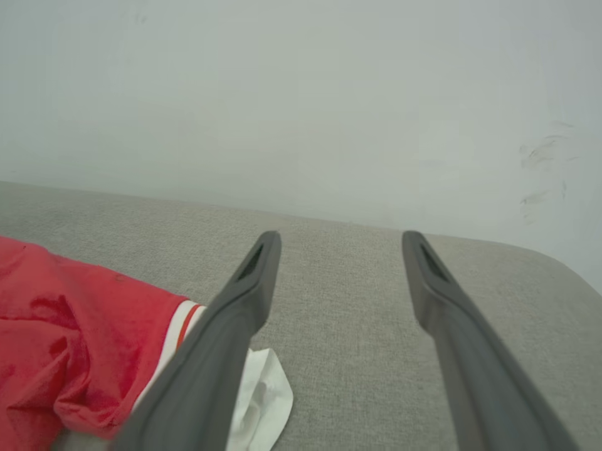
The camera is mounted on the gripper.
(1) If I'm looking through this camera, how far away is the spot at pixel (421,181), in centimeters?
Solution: 56.9 cm
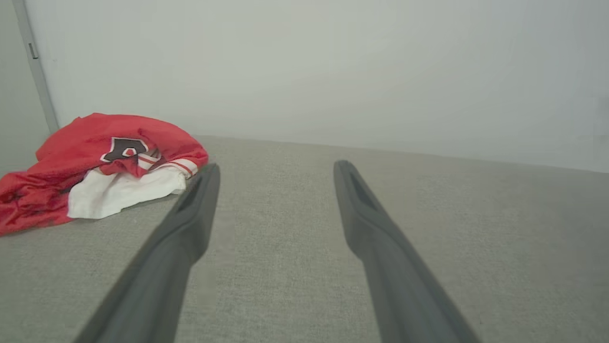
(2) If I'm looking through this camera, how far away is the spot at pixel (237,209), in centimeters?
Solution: 33.0 cm
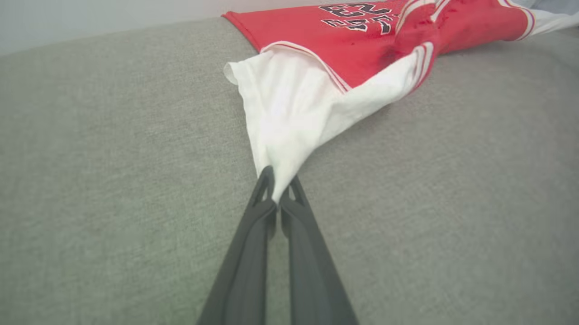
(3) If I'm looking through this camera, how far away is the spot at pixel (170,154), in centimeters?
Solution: 15.2 cm
